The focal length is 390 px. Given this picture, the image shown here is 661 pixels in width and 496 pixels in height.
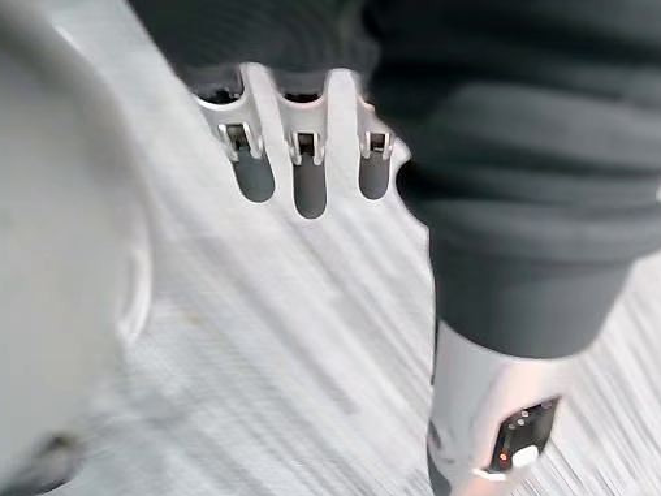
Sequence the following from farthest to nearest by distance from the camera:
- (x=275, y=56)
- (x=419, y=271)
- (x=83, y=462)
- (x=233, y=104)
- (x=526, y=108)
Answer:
(x=419, y=271) > (x=83, y=462) > (x=233, y=104) > (x=275, y=56) > (x=526, y=108)

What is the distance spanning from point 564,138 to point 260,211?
586 millimetres

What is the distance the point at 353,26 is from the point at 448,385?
0.063m

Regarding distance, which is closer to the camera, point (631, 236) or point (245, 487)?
point (631, 236)

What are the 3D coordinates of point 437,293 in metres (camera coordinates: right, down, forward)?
(0.020, 0.008, 0.070)

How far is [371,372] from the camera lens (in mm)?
669

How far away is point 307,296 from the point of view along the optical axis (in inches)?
25.01

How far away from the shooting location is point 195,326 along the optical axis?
564 mm

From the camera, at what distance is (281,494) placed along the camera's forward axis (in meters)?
0.589

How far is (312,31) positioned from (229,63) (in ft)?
0.083

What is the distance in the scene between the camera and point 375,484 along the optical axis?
25.62 inches

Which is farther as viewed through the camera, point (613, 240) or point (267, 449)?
point (267, 449)

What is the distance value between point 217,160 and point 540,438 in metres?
0.587

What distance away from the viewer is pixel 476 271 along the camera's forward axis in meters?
0.059

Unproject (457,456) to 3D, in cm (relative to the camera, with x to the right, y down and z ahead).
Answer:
(2.6, 4.3, 7.6)

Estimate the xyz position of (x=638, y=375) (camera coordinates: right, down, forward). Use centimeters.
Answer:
(86.1, 35.5, 99.4)

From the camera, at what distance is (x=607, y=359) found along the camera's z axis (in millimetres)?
943

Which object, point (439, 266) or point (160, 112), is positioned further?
point (160, 112)

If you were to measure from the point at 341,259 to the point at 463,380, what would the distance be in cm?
59.9

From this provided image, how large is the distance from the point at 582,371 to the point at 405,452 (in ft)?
1.769

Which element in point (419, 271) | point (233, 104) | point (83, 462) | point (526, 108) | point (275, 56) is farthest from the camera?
point (419, 271)

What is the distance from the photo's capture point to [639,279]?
1.047 metres

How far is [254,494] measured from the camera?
1.878 ft
